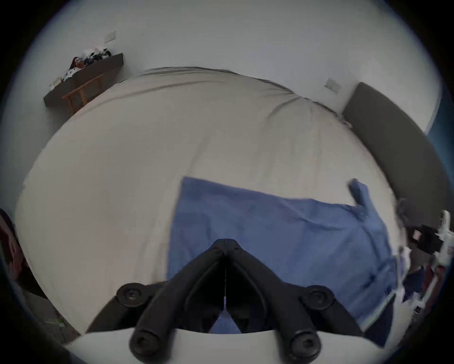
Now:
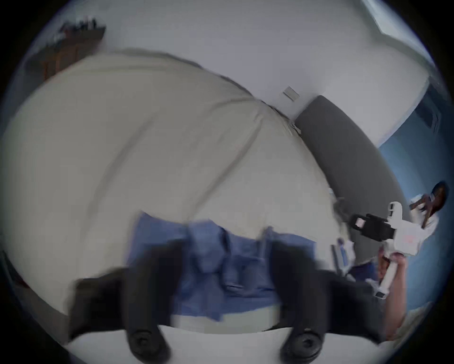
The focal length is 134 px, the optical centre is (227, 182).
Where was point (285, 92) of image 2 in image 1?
[327, 85]
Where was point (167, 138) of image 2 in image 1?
[233, 162]
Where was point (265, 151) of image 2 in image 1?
[334, 159]
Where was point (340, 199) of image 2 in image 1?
[401, 200]
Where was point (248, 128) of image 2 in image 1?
[309, 133]
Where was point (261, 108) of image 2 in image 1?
[309, 106]
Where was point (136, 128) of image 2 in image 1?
[190, 153]
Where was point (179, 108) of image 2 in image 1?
[233, 120]
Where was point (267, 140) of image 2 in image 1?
[330, 145]
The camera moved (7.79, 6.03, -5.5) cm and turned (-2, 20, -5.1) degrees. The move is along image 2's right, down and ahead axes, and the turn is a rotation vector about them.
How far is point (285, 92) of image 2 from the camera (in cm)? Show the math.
In image 1: (327, 85)
Lens distortion: too large to triangulate
Depth by eye ≈ 108.5 cm
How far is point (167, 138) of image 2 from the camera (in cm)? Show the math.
In image 1: (233, 162)
Lens distortion: too large to triangulate
Depth by eye ≈ 31.7 cm
